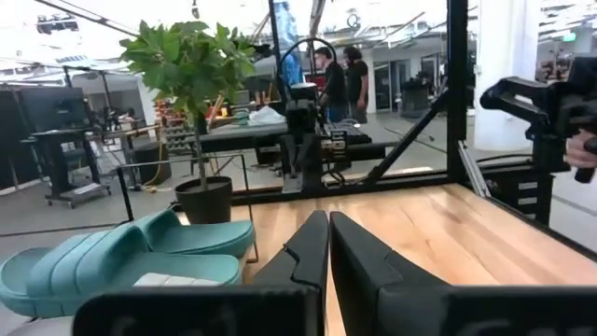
The distance between the lens and the surface at (x=308, y=264) is 6.6 centimetres.
Along the camera's viewing axis, the surface at (x=492, y=308) is 3.5 centimetres out.
Of the two, the surface at (x=499, y=178) and the surface at (x=377, y=275), the farther is the surface at (x=499, y=178).
The camera's distance to the surface at (x=357, y=248) comes out to 7.5 centimetres.
The estimated depth of the surface at (x=94, y=305) from the camera is 3.5 centimetres.
The surface at (x=459, y=42) is at a depth of 64.4 centimetres.
A straight line from the surface at (x=357, y=248) to the surface at (x=94, y=305) would be 5.5 centimetres long.
